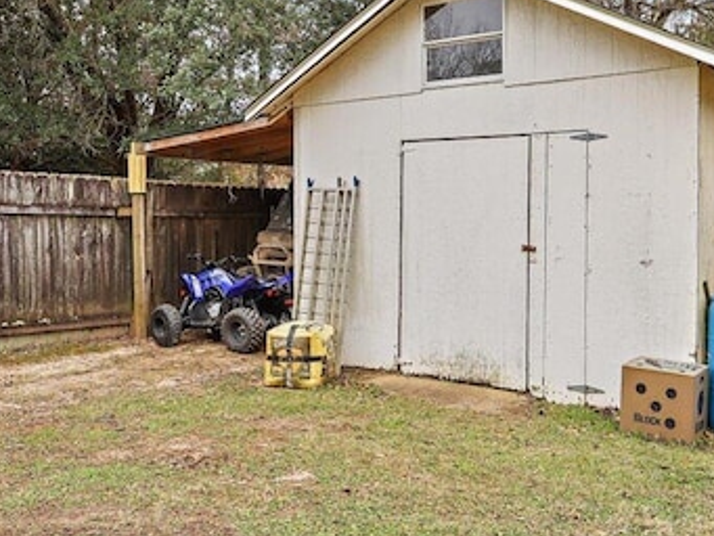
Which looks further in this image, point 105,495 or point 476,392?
point 476,392

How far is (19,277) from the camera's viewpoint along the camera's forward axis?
7.98m

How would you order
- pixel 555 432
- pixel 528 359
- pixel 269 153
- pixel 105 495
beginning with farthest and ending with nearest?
pixel 269 153 > pixel 528 359 > pixel 555 432 > pixel 105 495

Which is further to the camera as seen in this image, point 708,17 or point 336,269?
point 708,17

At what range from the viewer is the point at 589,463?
455 centimetres

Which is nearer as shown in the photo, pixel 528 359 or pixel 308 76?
pixel 528 359

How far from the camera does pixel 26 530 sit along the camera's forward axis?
3.59 metres

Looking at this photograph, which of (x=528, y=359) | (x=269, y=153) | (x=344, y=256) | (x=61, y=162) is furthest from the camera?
(x=61, y=162)

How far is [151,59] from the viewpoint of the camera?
10244mm

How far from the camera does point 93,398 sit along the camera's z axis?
6.21 meters

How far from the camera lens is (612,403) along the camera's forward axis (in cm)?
576

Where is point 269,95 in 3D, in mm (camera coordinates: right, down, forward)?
(-867, -1712, 7551)

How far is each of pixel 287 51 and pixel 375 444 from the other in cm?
788

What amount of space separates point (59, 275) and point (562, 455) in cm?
578

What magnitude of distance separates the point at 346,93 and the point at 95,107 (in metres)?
5.61

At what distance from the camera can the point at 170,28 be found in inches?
402

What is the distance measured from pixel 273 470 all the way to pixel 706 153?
3698 mm

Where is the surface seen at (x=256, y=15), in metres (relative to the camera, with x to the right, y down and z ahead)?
(-1.41, -3.54, 10.65)

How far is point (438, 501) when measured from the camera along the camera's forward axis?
3.96m

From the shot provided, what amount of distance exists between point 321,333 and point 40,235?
11.3 ft

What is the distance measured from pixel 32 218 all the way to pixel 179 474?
4.67 m

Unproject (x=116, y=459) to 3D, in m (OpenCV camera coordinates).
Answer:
(-1.41, 1.12, 4.65)

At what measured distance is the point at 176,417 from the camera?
559cm
